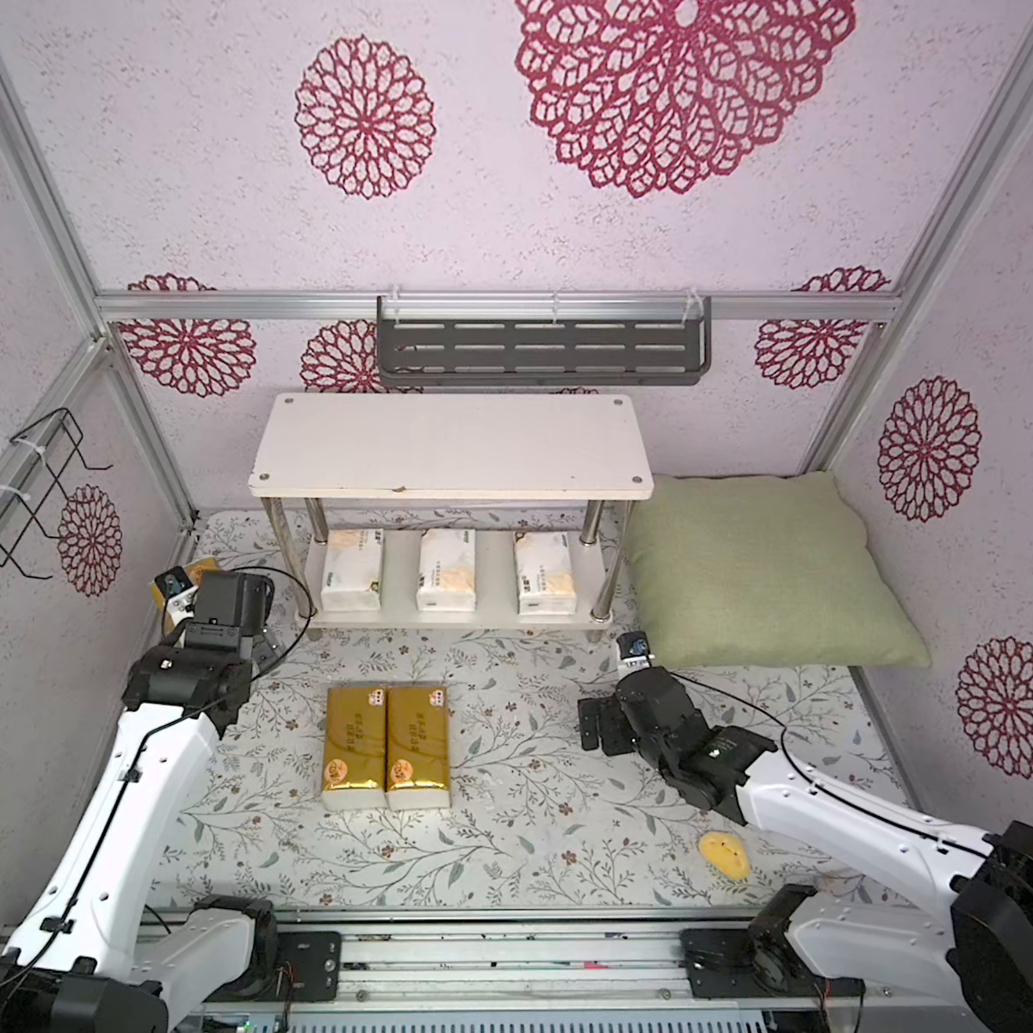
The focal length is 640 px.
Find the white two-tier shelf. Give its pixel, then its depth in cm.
(413, 511), 124.9 cm
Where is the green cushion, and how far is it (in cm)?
(731, 572), 98.2 cm
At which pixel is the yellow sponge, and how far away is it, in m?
(727, 852), 0.820 m
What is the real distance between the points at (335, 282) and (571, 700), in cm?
71.9
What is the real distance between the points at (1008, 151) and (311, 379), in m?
0.982
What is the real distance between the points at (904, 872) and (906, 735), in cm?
62.2
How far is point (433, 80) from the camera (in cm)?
75.4
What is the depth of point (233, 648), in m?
0.572
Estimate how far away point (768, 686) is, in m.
0.999
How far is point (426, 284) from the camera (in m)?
0.942
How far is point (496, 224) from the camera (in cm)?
88.2
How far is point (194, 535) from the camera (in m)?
1.242
